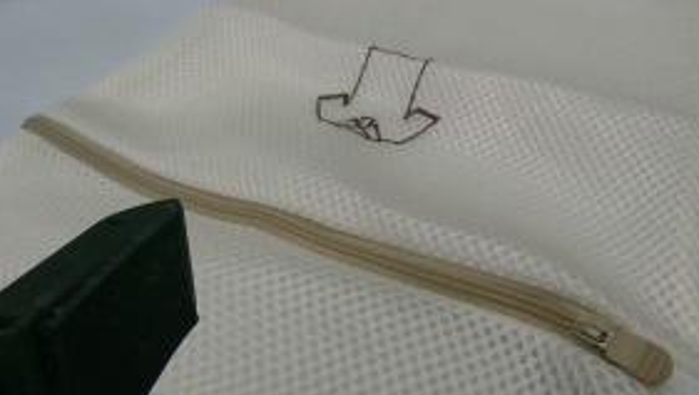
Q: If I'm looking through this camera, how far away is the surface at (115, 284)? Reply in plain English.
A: That's 7.4 cm.
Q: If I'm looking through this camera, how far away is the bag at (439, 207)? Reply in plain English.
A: That's 21.0 cm.
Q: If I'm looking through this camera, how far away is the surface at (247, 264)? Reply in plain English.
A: That's 19.2 cm.
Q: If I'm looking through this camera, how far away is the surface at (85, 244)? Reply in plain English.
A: That's 8.0 cm.
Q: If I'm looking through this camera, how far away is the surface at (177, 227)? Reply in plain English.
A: That's 8.8 cm.
